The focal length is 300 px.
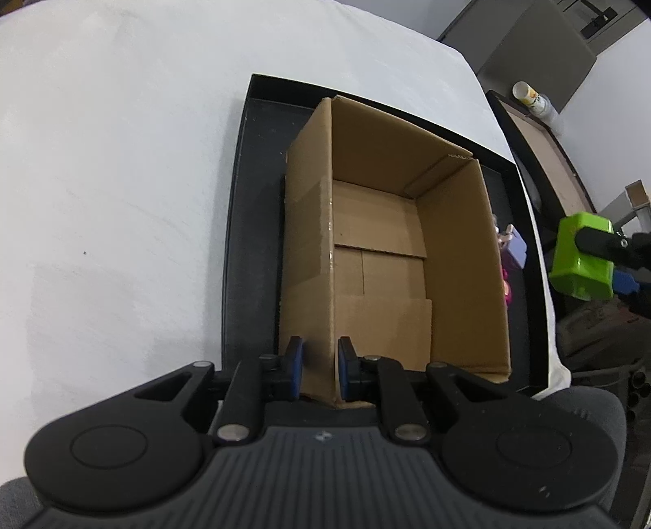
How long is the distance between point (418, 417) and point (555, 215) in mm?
579

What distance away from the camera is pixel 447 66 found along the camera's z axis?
1.494 feet

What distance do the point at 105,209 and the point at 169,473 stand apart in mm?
224

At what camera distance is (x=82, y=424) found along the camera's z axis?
0.161 ft

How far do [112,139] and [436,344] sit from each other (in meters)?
0.340

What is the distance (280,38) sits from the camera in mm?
320

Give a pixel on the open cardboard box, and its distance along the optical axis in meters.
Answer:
(391, 260), 0.258 meters

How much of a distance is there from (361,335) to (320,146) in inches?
5.26

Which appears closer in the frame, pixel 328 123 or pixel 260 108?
pixel 328 123

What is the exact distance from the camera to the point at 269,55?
303 millimetres

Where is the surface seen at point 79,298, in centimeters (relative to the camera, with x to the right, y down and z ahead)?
(-17.7, 1.8, 17.0)

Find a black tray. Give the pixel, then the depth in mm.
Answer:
(243, 227), 230 mm

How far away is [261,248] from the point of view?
23.0cm

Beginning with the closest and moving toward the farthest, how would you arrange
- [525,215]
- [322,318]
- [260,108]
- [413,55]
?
[322,318] < [260,108] < [525,215] < [413,55]

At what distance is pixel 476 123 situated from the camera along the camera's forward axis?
421 millimetres

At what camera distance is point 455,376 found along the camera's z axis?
0.085 m

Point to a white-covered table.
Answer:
(113, 195)

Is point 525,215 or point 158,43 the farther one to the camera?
point 525,215

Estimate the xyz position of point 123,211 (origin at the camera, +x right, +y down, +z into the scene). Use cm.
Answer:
(-15.5, -4.8, 19.8)

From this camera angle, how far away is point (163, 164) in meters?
0.219
